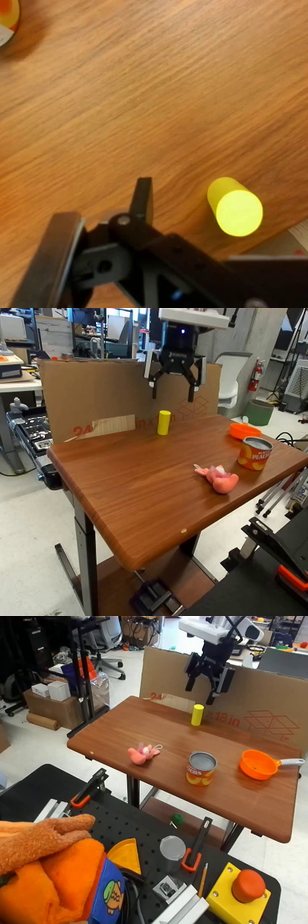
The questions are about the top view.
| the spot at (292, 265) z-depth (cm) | 9.0 |
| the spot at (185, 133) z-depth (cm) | 26.0 |
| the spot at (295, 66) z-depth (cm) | 24.6 |
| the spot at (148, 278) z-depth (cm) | 9.5 |
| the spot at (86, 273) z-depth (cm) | 11.2 |
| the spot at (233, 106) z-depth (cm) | 25.4 |
